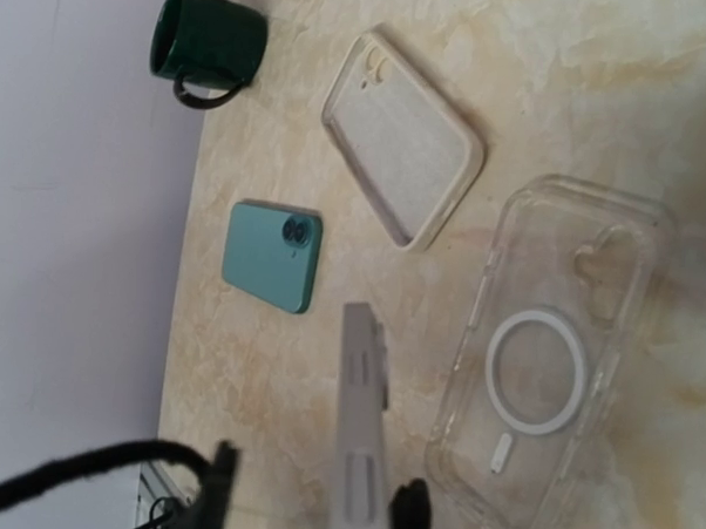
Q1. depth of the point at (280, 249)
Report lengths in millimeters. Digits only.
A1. 442

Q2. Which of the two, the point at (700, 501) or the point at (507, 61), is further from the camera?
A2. point at (507, 61)

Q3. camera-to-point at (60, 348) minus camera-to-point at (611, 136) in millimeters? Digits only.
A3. 392

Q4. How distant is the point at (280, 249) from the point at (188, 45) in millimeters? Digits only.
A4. 202

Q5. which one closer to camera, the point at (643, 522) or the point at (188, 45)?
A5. point at (643, 522)

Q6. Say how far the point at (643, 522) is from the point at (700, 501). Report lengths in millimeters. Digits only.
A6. 25

